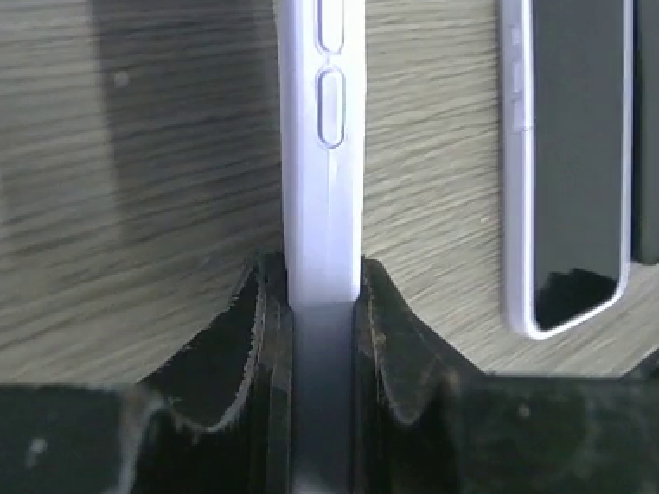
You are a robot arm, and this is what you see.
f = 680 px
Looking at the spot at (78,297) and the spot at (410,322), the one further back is the spot at (78,297).
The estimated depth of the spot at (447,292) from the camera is twenty-four centimetres.
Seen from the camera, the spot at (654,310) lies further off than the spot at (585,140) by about nine centimetres.
